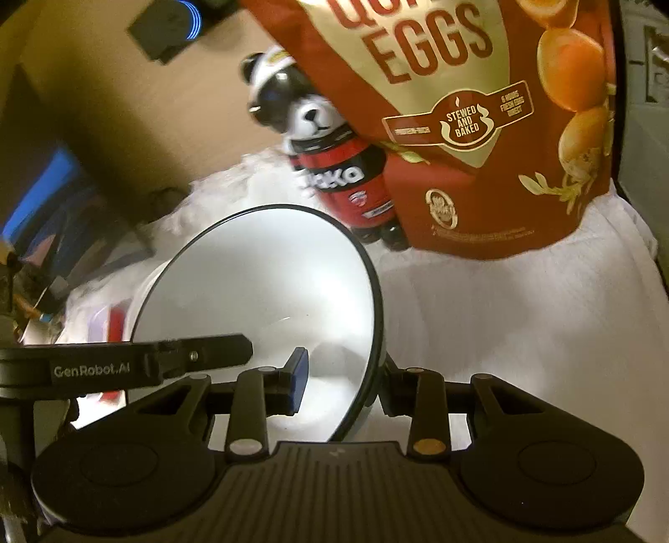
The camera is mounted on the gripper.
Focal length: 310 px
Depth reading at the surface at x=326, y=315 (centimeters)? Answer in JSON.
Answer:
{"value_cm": 16.9}
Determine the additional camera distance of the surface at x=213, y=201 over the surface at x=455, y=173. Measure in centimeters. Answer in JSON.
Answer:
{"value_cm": 22.9}
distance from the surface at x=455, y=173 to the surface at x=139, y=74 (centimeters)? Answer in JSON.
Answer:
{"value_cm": 43.4}
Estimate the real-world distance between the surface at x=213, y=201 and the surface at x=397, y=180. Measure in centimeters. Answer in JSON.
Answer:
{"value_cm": 30.6}
